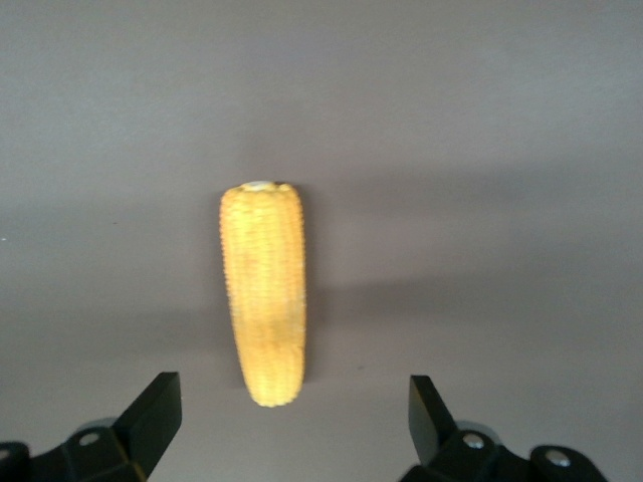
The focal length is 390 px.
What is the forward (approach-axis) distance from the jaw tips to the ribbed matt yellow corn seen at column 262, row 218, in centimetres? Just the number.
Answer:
7.5
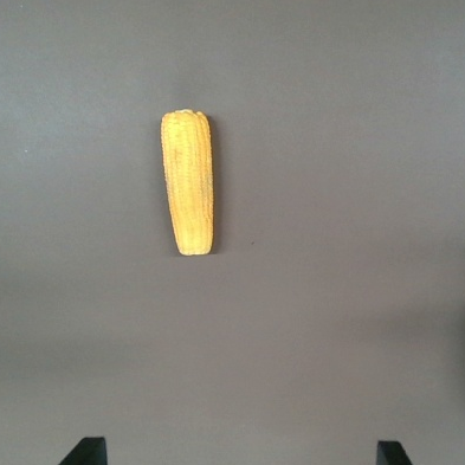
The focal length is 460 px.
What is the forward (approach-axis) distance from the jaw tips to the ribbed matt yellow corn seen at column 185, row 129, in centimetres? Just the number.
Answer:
33.0
